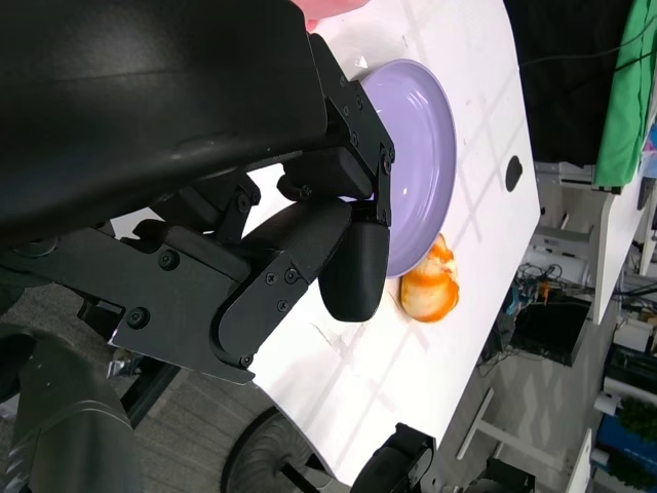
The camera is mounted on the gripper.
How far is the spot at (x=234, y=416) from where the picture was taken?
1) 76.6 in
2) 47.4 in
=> 2
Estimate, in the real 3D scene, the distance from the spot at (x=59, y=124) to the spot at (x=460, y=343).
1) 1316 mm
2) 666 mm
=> 2
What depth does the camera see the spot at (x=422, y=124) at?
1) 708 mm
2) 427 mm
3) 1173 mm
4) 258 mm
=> 2
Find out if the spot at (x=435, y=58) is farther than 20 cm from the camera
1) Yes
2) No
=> 1
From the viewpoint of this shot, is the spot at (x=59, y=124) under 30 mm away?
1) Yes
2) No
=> 2
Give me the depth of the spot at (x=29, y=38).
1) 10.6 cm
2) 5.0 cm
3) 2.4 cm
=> 2
